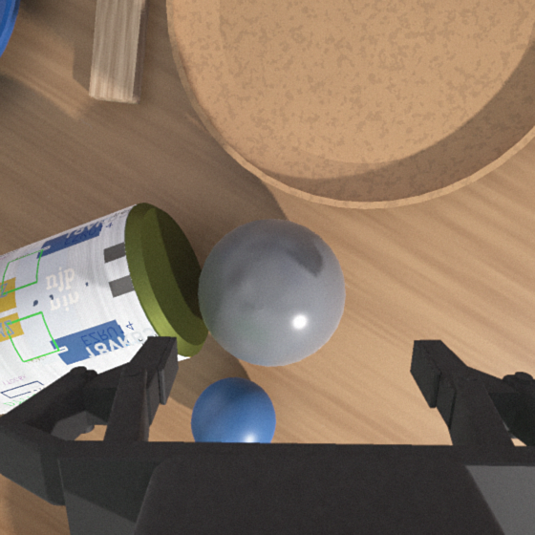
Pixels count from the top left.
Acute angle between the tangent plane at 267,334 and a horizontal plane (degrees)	23
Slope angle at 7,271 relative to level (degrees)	44
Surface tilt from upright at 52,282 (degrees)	66
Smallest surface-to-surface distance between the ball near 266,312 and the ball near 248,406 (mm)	18
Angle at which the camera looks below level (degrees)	79
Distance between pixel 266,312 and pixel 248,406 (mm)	63
